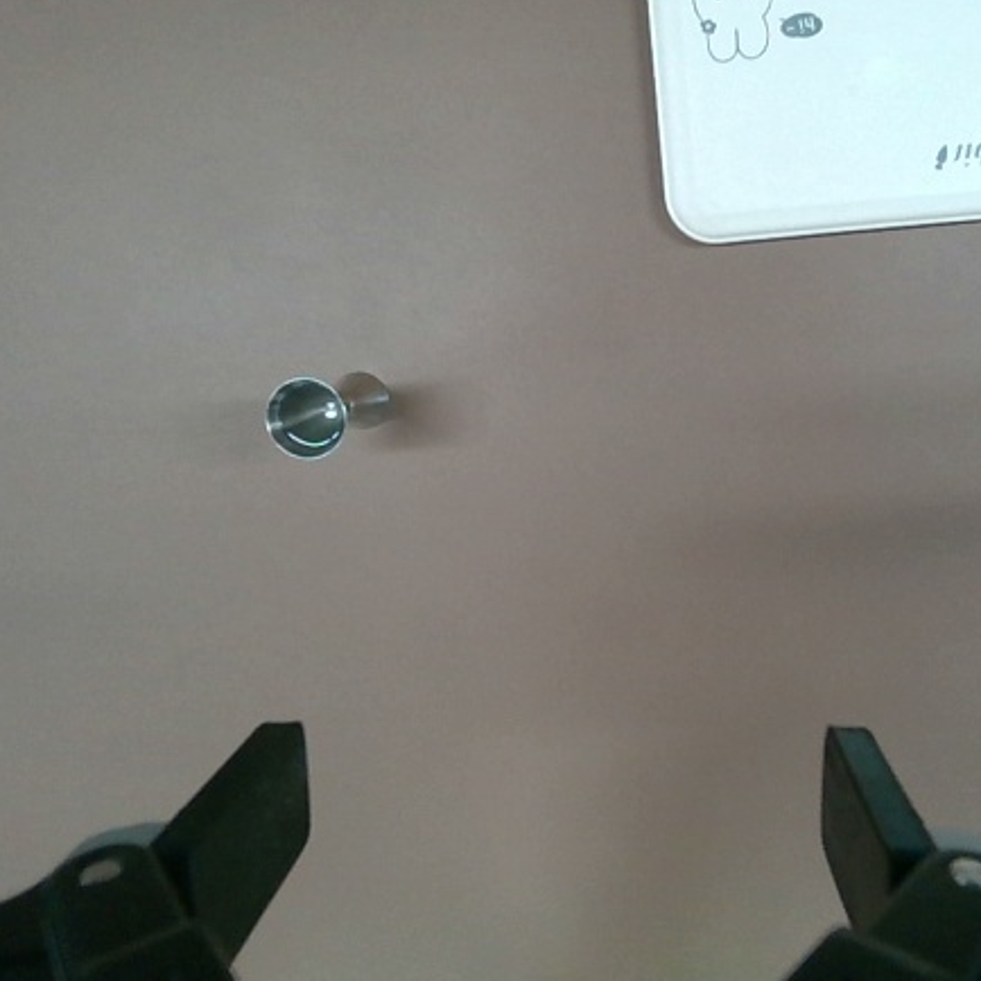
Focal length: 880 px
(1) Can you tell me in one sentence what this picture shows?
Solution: A small, shiny metal double-ended cup and the corner of a white, rounded board-like object with printed drawings rest on a plain brownish-grey surface, with two dark gripper fingers at the bottom of the view.
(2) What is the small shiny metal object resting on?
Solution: A plain brownish-grey surface
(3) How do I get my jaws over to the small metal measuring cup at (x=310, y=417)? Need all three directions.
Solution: 6.8 inches to the left, 1.9 inches up, 14.1 inches forward.
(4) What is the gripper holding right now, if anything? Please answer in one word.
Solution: Nothing
